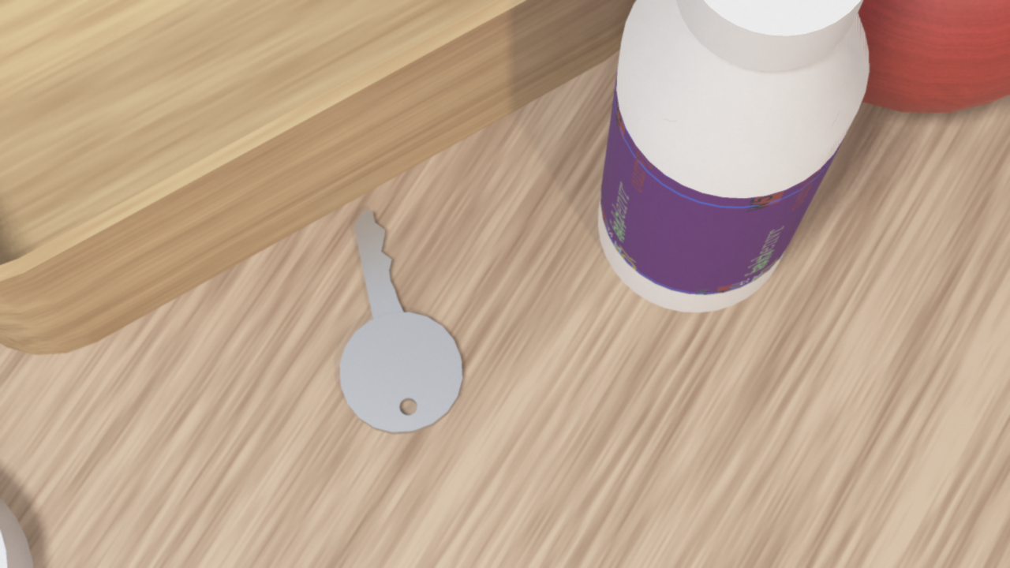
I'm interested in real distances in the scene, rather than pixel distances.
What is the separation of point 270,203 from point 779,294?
4.63 inches

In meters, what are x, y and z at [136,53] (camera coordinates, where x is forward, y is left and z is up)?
(0.381, 0.088, 0.055)

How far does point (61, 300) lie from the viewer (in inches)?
13.10

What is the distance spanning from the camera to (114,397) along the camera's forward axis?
1.183 feet

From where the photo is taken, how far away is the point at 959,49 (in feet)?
1.062

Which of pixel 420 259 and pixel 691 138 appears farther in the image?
pixel 420 259

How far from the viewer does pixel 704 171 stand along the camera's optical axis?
28.0 centimetres

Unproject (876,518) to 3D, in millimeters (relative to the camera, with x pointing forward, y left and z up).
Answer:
(351, -82, -52)

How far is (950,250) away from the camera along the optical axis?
14.50 inches

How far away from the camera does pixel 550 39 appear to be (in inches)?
13.88

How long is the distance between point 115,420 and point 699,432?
0.132 m

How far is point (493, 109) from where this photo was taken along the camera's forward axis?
1.216 ft

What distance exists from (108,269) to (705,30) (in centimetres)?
14.6

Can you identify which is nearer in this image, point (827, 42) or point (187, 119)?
point (827, 42)

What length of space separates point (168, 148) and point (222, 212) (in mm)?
44

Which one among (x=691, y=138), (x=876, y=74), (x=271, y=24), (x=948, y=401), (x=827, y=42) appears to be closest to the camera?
(x=827, y=42)

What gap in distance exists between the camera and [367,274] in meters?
0.366
